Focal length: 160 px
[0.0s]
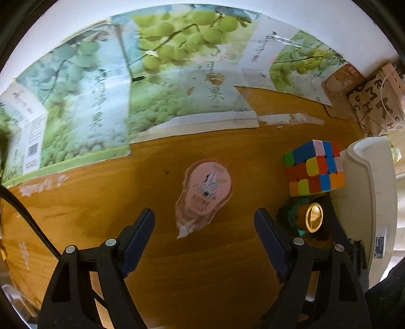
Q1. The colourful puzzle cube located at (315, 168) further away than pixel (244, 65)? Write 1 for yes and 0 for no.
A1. 0

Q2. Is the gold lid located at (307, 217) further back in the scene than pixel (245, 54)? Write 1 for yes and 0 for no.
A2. 0

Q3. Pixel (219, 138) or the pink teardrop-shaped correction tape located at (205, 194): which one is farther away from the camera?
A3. Pixel (219, 138)

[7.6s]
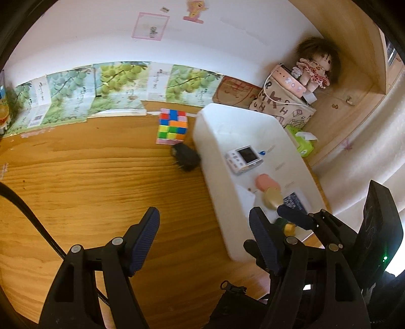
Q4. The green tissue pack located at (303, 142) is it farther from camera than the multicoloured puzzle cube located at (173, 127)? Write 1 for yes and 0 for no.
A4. 1

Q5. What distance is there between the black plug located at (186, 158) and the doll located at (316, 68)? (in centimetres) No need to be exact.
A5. 51 cm

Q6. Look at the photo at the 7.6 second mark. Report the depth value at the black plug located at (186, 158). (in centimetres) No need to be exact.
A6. 29 cm

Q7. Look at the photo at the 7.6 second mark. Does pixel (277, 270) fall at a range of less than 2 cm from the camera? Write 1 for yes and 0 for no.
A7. 0

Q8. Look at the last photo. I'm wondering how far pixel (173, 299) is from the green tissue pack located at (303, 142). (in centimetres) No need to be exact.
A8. 56 cm

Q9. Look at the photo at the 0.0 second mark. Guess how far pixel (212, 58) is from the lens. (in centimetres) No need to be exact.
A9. 17 cm

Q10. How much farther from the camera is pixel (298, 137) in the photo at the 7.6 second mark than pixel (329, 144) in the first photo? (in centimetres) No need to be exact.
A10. 32 cm

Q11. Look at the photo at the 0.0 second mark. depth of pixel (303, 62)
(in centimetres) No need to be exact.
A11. 17 cm

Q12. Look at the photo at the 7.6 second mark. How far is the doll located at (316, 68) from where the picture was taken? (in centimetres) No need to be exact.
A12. 32 cm

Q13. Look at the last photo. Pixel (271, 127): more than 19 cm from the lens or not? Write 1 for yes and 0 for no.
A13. 1

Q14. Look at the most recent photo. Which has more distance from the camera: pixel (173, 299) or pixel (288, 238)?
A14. Pixel (173, 299)

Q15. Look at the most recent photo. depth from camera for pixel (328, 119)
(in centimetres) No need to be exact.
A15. 41 cm

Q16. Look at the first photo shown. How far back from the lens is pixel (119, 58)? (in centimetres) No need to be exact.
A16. 13 cm

